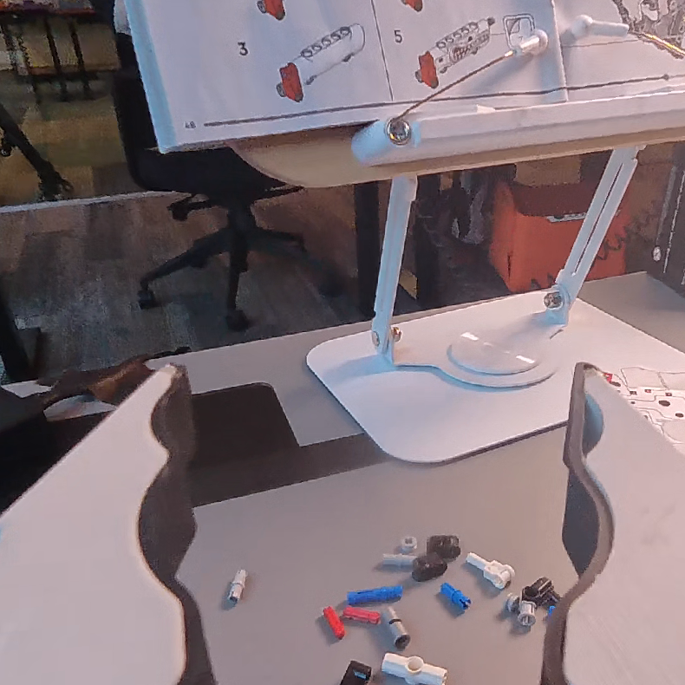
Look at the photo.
Of the surface at (108, 398) and the surface at (413, 454), the shallower in depth is the surface at (413, 454).
Of the surface at (129, 181) and the surface at (571, 57), the shallower in depth is the surface at (571, 57).
Of the surface at (505, 239) and the surface at (492, 304), the shallower in depth is the surface at (492, 304).
From the look of it, the surface at (103, 228) is 329.7 centimeters from the camera.
